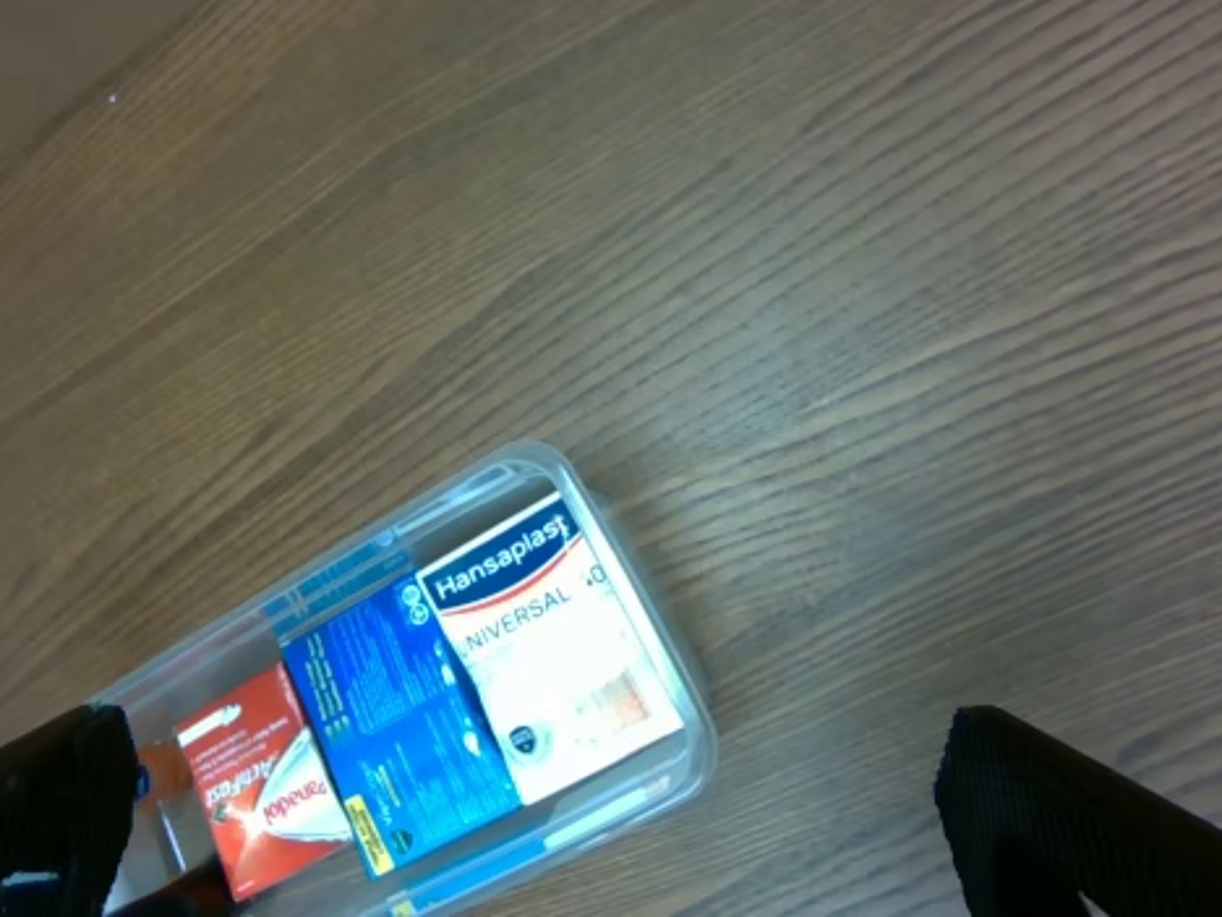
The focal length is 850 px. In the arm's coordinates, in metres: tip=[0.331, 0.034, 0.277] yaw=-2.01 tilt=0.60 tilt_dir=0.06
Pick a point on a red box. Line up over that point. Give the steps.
Red box: pixel (246, 738)
Where the gripper would land: (733, 586)
Gap right in the image ≈ -0.222 m
Gap up in the image ≈ -0.076 m
Image right, in the arm's axes = (cos(yaw), sin(yaw)) = (cos(-2.01), sin(-2.01)) = (-0.425, -0.905)
Image up, in the arm's axes = (-sin(yaw), cos(yaw)) = (0.905, -0.425)
Move = gap right × image right + gap up × image up = -0.222 × (-0.425, -0.905) + (-0.076) × (0.905, -0.425) = (0.026, 0.233) m
Goal = tip + move = (0.331, 0.034) + (0.026, 0.233) = (0.357, 0.267) m
Length of the move = √(0.026² + 0.233²) = 0.234 m
Lined up to begin with (within 0.02 m)? 0.234 ≥ 0.02, so no
